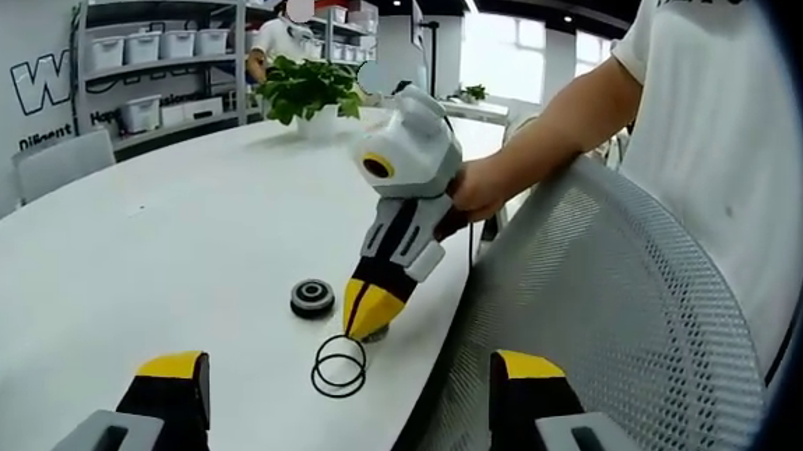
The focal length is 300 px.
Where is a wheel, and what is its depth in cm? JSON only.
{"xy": [314, 295], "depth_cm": 27.8}
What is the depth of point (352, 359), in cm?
23.4
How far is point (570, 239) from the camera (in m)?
0.211
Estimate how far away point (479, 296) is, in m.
0.310
